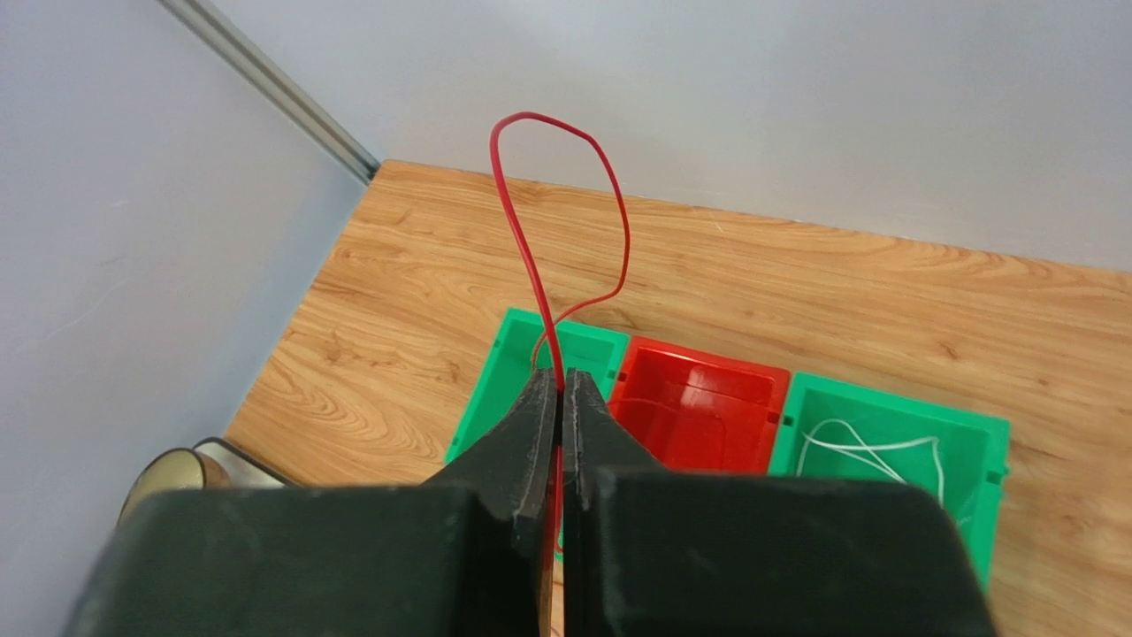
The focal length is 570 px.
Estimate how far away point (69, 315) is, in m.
0.599
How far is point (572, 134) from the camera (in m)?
0.539
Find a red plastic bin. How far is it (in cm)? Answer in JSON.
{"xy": [697, 401], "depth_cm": 47.9}
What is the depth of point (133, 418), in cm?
67.2
